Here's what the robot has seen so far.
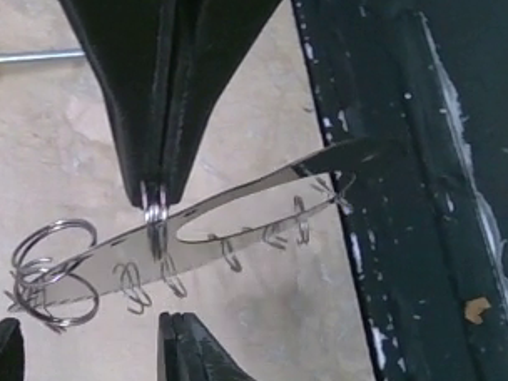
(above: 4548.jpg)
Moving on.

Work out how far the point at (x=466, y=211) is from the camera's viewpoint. ~360 mm.
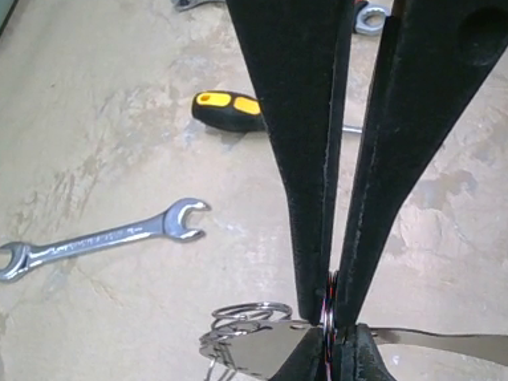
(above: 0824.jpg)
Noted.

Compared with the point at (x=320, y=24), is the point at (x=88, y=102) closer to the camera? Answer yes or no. No.
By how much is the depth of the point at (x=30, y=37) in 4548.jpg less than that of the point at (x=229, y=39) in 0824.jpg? 131 mm.
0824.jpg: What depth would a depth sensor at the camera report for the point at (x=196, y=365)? ~383 mm.
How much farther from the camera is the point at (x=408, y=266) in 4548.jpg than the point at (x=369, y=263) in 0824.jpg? 239 mm.
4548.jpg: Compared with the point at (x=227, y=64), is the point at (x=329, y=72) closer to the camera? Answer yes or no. No.
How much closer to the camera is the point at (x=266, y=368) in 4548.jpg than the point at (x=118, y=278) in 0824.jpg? 98 mm.
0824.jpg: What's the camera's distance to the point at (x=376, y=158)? ~96 mm.
